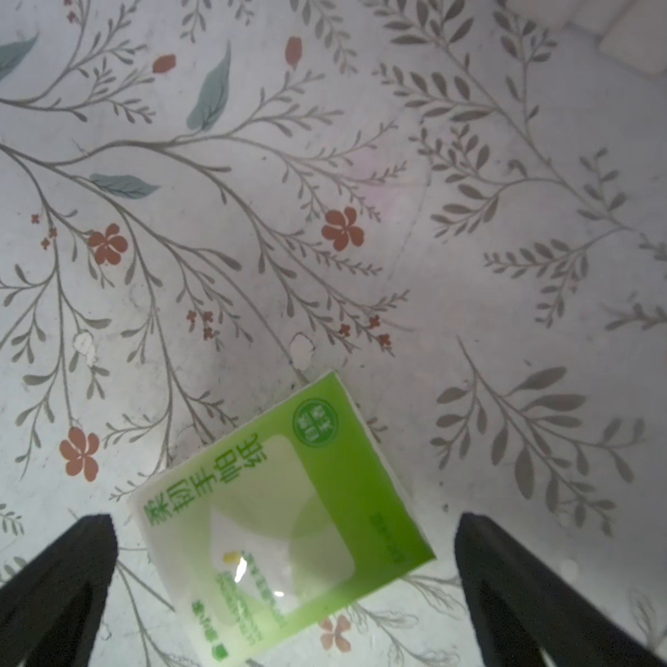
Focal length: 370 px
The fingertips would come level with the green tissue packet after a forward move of 7 millimeters.
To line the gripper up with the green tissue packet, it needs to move 2 millimeters to the left.
